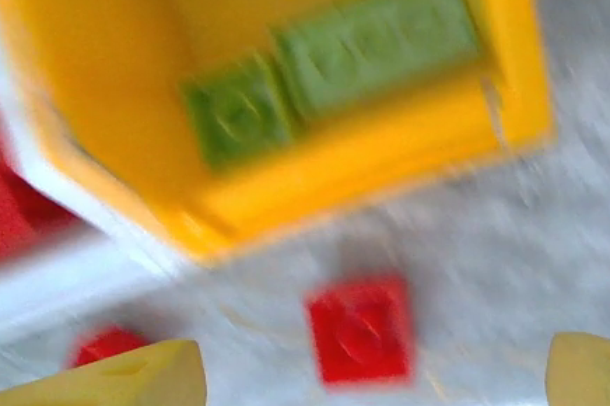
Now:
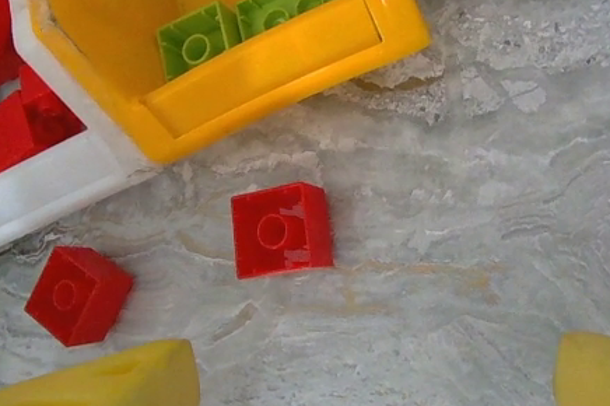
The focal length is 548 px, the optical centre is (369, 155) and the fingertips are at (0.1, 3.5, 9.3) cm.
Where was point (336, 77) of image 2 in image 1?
[434, 168]
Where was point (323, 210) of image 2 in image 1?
[408, 303]
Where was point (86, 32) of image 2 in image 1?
[105, 136]
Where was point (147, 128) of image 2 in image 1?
[194, 232]
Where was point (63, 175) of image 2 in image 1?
[83, 279]
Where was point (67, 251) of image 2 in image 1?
[89, 342]
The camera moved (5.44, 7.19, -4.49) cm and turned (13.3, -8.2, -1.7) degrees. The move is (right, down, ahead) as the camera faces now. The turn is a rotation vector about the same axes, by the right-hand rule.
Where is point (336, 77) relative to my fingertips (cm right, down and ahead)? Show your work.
Same point in image 1: (434, 168)
Lens distortion: small
Corrected for the turn = (434, 168) rotated by (-13.3, 8.2, 1.7) degrees = (517, 304)
Shift in y = 304 - 77 = 227 px
Pixels from centre = 304 - 155 = 149 px
Depth = (focal length × move down - pixels from centre × move ahead) / shift = (548 × 7.19 - 149 × (-4.49)) / 227 = (3940.12 - (-669.01)) / 227 = 4609.13 / 227 = 20.3 cm
Right of the camera = (x - centre x) × depth / focal length = (336 - 369) × 20.3 / 548 = -1.2 cm
Down from the camera = (y - centre y) × depth / focal length = (77 - 155) × 20.3 / 548 = -2.9 cm
From the fingertips = (right, down, depth) - fingertips = (-1.2, -2.9, 20.3) - (0.1, 3.5, 9.3) = (-1.3, -6.4, 11.0) cm
Between the fingers? no
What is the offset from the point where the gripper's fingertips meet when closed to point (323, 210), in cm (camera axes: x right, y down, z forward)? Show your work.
Same point in image 1: (408, 303)
Lens distortion: small
Corrected for the turn = (408, 303) rotated by (-13.3, 8.2, 1.7) degrees = (489, 459)
Shift in y = 459 - 210 = 249 px
Pixels from centre = 459 - 155 = 304 px
Depth = (focal length × move down - pixels from centre × move ahead) / shift = (548 × 7.19 - 304 × (-4.49)) / 249 = (3940.12 - (-1364.96)) / 249 = 5305.08 / 249 = 21.3 cm
Right of the camera = (x - centre x) × depth / focal length = (323 - 369) × 21.3 / 548 = -1.8 cm
Down from the camera = (y - centre y) × depth / focal length = (210 - 155) × 21.3 / 548 = 2.1 cm
From the fingertips = (right, down, depth) - fingertips = (-1.8, 2.1, 21.3) - (0.1, 3.5, 9.3) = (-1.9, -1.4, 12.0) cm
Between the fingers? no
